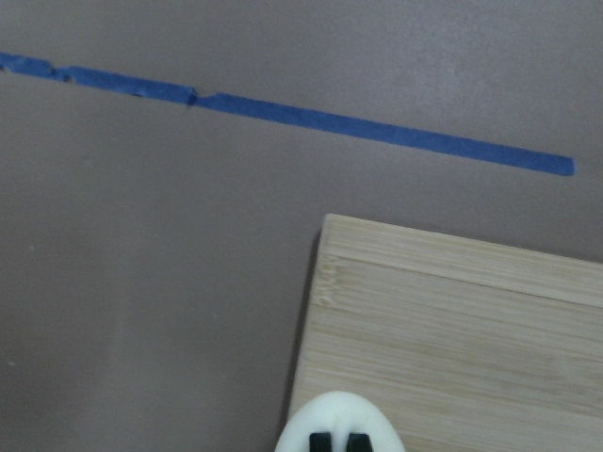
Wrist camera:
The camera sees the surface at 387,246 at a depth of 196 mm.
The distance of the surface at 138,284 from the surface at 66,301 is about 35 mm.
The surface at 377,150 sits 220 mm from the camera.
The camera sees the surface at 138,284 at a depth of 210 mm.
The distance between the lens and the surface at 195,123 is 224 mm.
